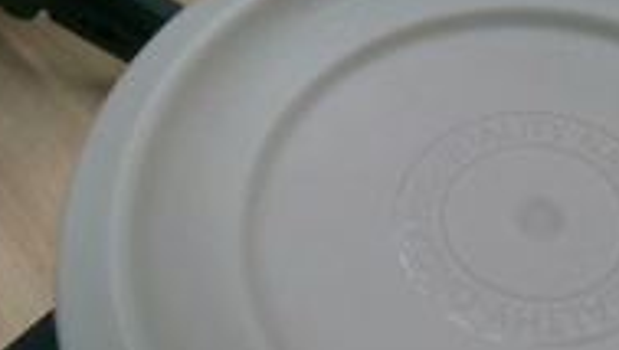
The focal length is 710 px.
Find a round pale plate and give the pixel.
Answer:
(545, 256)

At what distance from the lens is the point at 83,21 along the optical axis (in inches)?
8.13

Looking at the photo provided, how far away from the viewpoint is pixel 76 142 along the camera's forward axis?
21.6cm

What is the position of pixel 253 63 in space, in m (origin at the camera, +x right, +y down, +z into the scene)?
(-0.006, -0.013, 0.087)

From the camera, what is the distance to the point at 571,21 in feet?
0.287

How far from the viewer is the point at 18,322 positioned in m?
0.181

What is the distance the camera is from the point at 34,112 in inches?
8.91

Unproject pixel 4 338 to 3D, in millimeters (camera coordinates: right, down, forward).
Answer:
(-70, 39, 178)

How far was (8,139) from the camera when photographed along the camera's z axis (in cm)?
22.1

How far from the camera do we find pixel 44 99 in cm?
23.0

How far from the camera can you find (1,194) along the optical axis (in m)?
0.207

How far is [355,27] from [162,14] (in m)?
0.124
